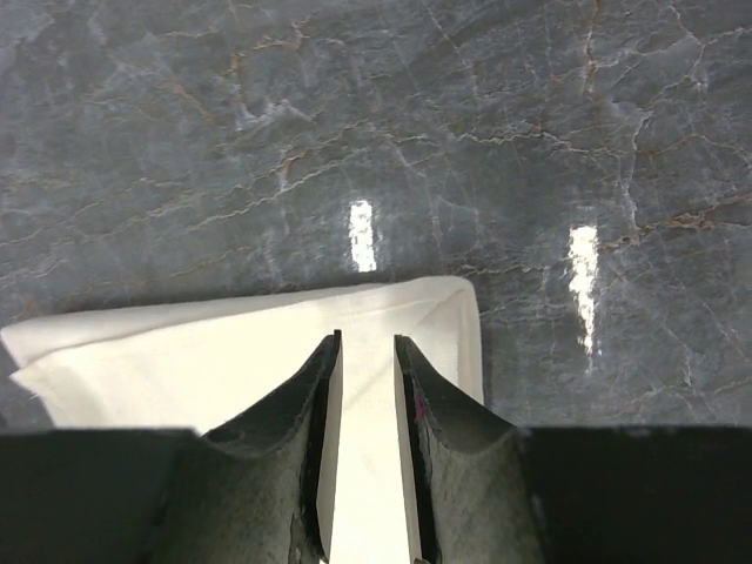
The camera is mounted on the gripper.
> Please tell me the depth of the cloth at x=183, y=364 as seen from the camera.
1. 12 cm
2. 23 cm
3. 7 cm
2
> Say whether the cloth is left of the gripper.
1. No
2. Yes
2
